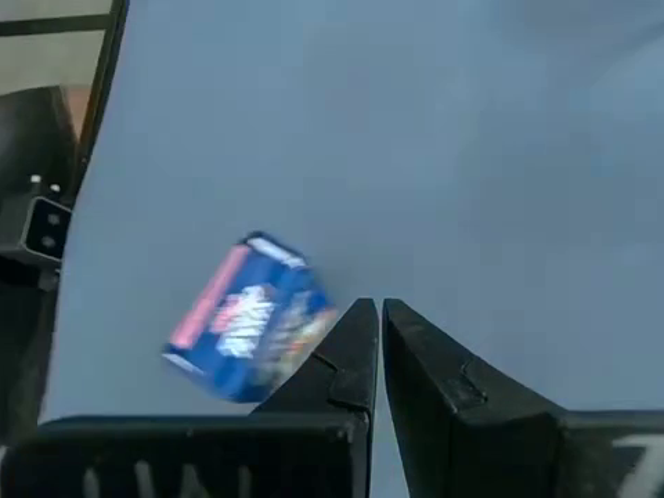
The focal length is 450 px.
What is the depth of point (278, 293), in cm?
21.0
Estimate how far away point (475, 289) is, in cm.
32.2
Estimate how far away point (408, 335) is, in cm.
8.4
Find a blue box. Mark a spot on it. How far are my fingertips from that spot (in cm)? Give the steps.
Where the fingertips would meet: pixel (388, 324), depth ≈ 10.9 cm
Blue box: pixel (251, 321), depth ≈ 20.5 cm
Ahead = object depth − fingertip depth = 20.5 − 10.9 = 9.6 cm
Right of the fingertips ≈ -5.3 cm
Down from the fingertips ≈ 1.5 cm
Straight-line distance = √(ahead² + right² + down²) = √(9.6² + (-5.3)² + 1.5²) = 11.1 cm
